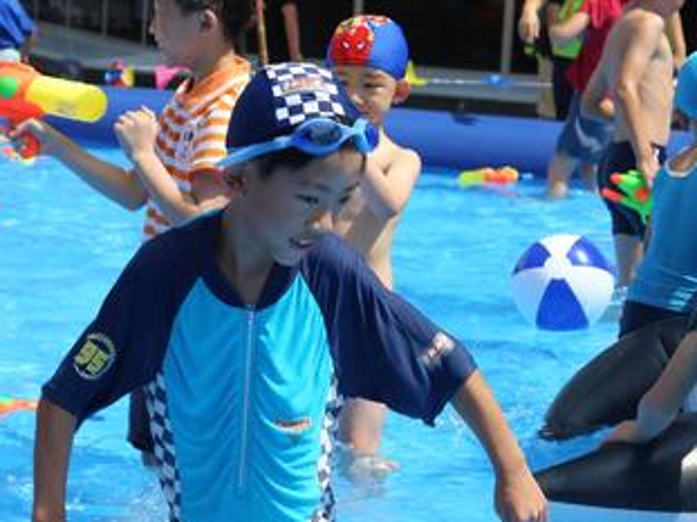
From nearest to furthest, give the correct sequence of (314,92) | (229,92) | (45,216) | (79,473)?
1. (314,92)
2. (229,92)
3. (79,473)
4. (45,216)

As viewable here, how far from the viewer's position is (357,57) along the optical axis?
4682 mm

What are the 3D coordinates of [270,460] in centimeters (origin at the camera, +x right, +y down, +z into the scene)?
(-13, 33, 306)

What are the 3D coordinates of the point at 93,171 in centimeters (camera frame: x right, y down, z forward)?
(-61, -21, 441)

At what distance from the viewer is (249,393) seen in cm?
304

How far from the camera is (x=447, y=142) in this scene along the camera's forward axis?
12678 mm

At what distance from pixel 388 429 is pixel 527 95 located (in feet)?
31.4

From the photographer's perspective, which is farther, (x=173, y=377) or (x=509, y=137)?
(x=509, y=137)

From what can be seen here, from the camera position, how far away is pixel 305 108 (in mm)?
2877

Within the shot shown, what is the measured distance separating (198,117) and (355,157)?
5.60 feet

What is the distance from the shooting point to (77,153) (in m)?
4.40

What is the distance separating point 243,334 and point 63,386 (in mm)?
305

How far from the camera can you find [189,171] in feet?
14.9

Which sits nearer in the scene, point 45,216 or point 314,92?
point 314,92

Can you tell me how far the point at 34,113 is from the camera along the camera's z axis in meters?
5.18

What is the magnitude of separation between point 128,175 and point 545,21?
11.4 meters

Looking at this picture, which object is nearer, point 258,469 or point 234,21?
point 258,469

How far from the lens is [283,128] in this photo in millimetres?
2881

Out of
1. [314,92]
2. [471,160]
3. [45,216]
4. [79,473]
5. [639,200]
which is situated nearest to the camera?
[314,92]

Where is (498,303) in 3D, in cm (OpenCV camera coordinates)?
(68, 19, 852)

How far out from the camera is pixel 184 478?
10.2ft

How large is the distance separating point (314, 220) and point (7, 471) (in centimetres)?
309

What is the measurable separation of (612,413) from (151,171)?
6.45 feet
